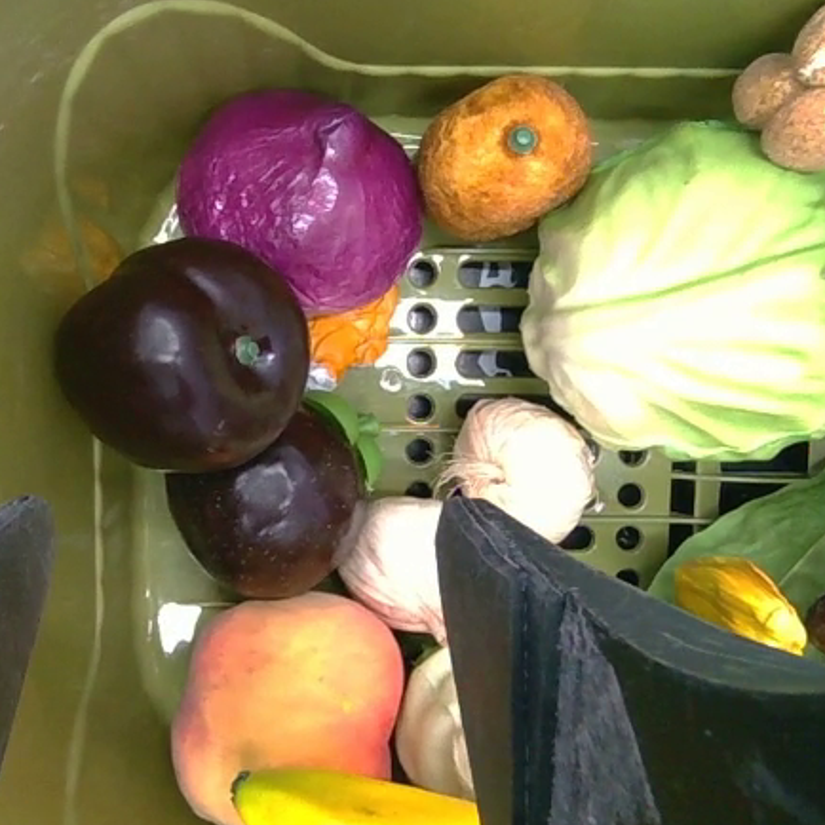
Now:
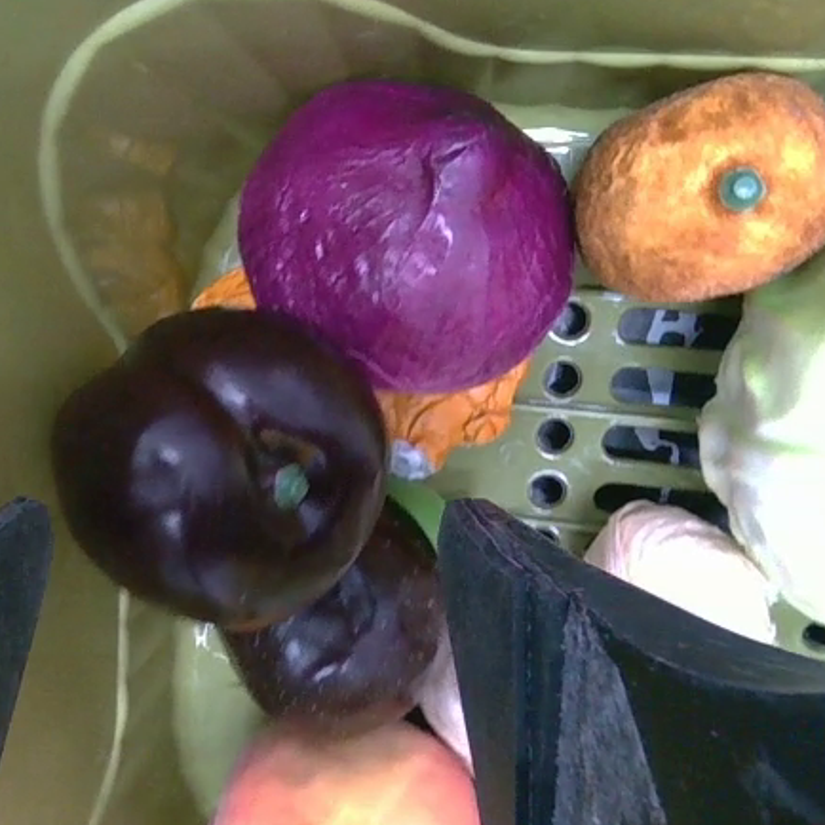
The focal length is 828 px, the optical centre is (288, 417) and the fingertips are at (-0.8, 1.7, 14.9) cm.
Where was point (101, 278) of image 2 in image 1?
[84, 239]
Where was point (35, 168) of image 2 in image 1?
[52, 137]
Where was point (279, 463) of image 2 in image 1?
[238, 333]
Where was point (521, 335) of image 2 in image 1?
[391, 258]
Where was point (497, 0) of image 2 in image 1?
[354, 24]
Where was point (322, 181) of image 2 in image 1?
[242, 152]
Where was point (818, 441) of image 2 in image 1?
[592, 300]
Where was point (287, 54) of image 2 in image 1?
[214, 65]
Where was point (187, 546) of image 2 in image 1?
[178, 388]
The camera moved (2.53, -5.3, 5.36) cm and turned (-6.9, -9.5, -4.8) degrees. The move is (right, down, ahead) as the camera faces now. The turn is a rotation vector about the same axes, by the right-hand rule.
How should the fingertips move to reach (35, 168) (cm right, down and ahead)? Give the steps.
Same point in image 1: (52, 137)
Lens distortion: small
Corrected for the turn = (52, 137) rotated by (6.9, 9.5, 4.8) degrees = (216, 18)
Parallax in x = 216 - 35 = 181 px
Pixels from centre = 216 - 288 = -72 px
Depth = (focal length * move right - pixels from centre * move ahead) / parallax = (828 * 2.53 - (-72) * 5.36) / 181 = (2094.84 - (-385.92)) / 181 = 2480.76 / 181 = 13.7 cm
Right of the camera = (x - centre x) * depth / focal length = (35 - 288) * 13.7 / 828 = -4.2 cm
Down from the camera = (y - centre y) * depth / focal length = (168 - 417) * 13.7 / 828 = -4.1 cm
Offset = (right, down, depth) - fingertips = (-4.2, -4.1, 13.7) - (-0.8, 1.7, 14.9) = (-3.4, -5.8, -1.2) cm
Is that point where the fingertips would close? no
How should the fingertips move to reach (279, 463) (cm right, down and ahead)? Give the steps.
Same point in image 1: (238, 333)
Lens distortion: small
Corrected for the turn = (238, 333) rotated by (6.9, 9.5, 4.8) degrees = (388, 232)
Parallax in y = 232 - 463 = -231 px
Pixels from centre = 232 - 417 = -185 px
Depth = (focal length * move down - pixels from centre * move ahead) / parallax = (828 * (-5.3) - (-185) * 5.36) / (-231) = (-4388.4 - (-991.6)) / (-231) = -3396.8 / (-231) = 14.7 cm
Right of the camera = (x - centre x) * depth / focal length = (279 - 288) * 14.7 / 828 = -0.2 cm
Down from the camera = (y - centre y) * depth / focal length = (463 - 417) * 14.7 / 828 = 0.8 cm
Offset = (right, down, depth) - fingertips = (-0.2, 0.8, 14.7) - (-0.8, 1.7, 14.9) = (0.6, -0.9, -0.2) cm
Is that point where the fingertips would close? maybe
